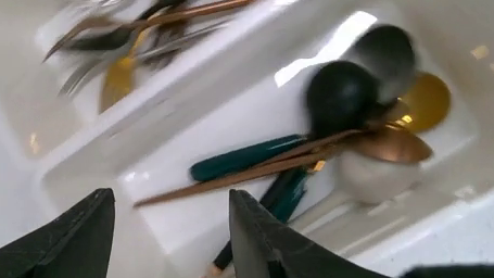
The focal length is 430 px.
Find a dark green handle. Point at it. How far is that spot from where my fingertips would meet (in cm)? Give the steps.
Where the fingertips would meet: at (167, 198), depth ≈ 14.9 cm
Dark green handle: at (242, 159), depth ≈ 30.0 cm
Forward = object depth - fingertip depth = 30.0 - 14.9 = 15.1 cm
Right of the fingertips ≈ 4.7 cm
Down from the fingertips ≈ -1.1 cm
Total distance = √(forward² + right² + down²) = √(15.1² + 4.7² + (-1.1)²) = 15.9 cm
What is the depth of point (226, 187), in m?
0.320
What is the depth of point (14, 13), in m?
0.325
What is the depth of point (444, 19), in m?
0.245
